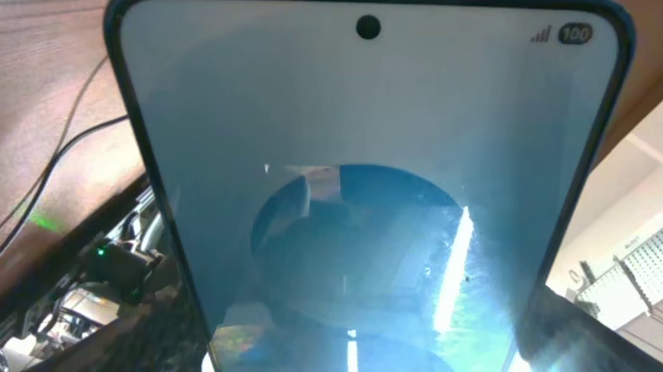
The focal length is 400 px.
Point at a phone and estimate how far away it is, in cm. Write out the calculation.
Pixel: (368, 117)
Opposite edges: (150, 176), (580, 189)
Apparent size = √((580 - 150)² + (189 - 176)²) = 430 px
Actual size ≈ 7.8 cm
Distance from the camera = focal length × actual size / apparent size = 400 × 7.8 / 430 = 7.3 cm
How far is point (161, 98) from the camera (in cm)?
6.4
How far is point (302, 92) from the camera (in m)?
0.064
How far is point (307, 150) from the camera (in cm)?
6.9
